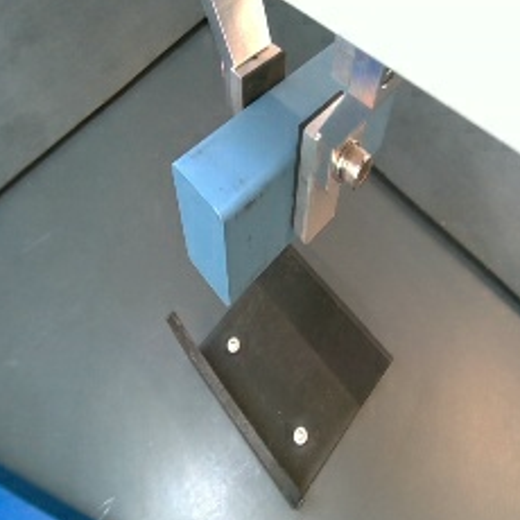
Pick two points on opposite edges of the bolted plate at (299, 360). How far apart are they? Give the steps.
Real size ≈ 10.9 cm
Opposite edges: (228, 414), (358, 324)
Size in the image = √((358 - 228)² + (414 - 324)²) = 158 px
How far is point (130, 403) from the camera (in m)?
0.291
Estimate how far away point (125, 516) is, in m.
0.262
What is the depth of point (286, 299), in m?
0.301
